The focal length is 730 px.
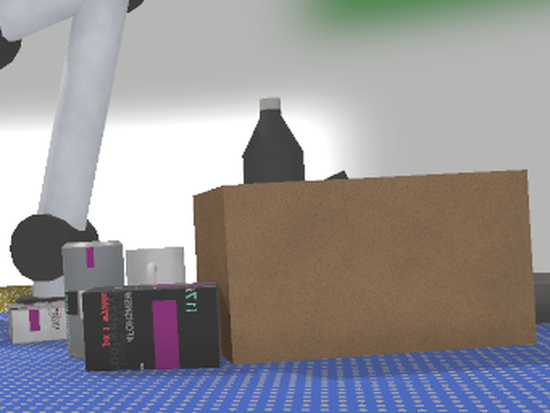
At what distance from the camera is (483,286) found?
75.7 cm

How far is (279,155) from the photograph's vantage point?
3.416 ft

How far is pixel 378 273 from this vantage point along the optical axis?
28.77 inches

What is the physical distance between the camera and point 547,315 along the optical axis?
0.89 m

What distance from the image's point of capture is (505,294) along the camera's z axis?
2.502 ft

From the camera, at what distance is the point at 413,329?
0.74 m

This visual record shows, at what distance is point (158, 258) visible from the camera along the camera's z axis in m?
0.80

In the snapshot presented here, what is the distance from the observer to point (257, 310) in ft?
2.29

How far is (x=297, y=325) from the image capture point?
0.71 metres
